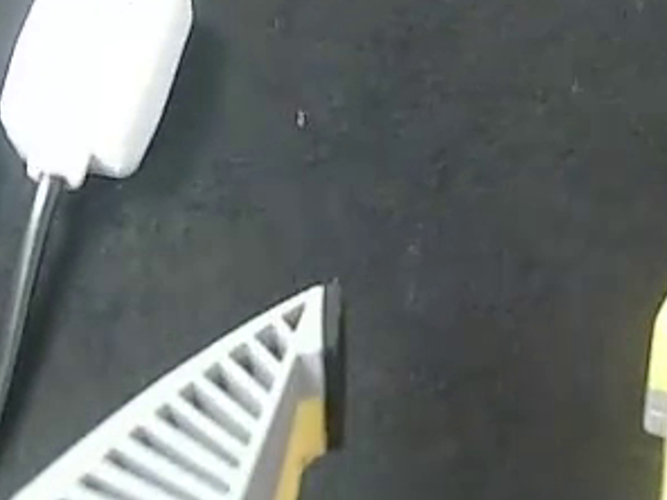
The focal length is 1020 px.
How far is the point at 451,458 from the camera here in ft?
0.667

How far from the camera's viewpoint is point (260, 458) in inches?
3.83

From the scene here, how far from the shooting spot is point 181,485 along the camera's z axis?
9.4 centimetres

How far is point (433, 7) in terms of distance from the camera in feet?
0.824

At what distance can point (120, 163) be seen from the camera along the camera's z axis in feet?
0.726

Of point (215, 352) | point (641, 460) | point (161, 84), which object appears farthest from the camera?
point (161, 84)

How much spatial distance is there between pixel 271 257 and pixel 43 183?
50 mm

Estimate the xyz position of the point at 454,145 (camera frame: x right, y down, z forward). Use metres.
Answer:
(0.028, -0.024, 0.234)

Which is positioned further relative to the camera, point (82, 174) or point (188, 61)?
point (188, 61)

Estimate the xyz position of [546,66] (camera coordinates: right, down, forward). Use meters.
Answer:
(0.052, -0.045, 0.245)

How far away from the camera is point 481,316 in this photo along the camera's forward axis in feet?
0.709

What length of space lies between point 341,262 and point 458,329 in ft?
0.094

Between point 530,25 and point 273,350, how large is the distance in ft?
0.524

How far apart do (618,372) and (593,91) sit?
0.070 m

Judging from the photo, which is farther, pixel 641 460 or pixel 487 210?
pixel 487 210

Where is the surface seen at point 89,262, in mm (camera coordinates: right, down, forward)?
(-51, 2, 218)

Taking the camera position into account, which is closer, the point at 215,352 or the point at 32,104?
the point at 215,352

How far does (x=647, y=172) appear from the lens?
233mm

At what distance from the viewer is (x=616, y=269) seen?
22.2 cm

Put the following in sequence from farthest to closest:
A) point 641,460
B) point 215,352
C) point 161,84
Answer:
point 161,84
point 641,460
point 215,352

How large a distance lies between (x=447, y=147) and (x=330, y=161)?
0.027 meters

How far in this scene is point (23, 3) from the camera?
24.7cm

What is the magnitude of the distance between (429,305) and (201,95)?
0.237ft
